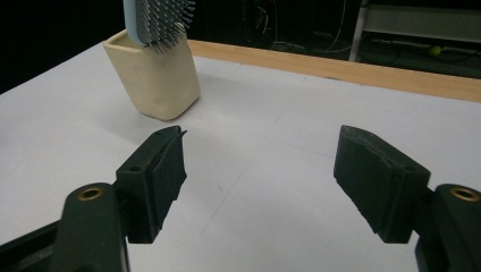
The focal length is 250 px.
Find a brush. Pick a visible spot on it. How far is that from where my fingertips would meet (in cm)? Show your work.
Where the fingertips would meet: pixel (259, 150), depth ≈ 11.2 cm
Brush: pixel (158, 18), depth ≈ 23.3 cm
Forward = object depth − fingertip depth = 23.3 − 11.2 = 12.1 cm
Right of the fingertips ≈ -8.7 cm
Down from the fingertips ≈ -11.8 cm
Distance = √(forward² + right² + down²) = √(12.1² + (-8.7)² + (-11.8)²) = 19.0 cm
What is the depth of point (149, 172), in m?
0.07
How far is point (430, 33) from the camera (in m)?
1.34
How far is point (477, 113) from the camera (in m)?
0.28
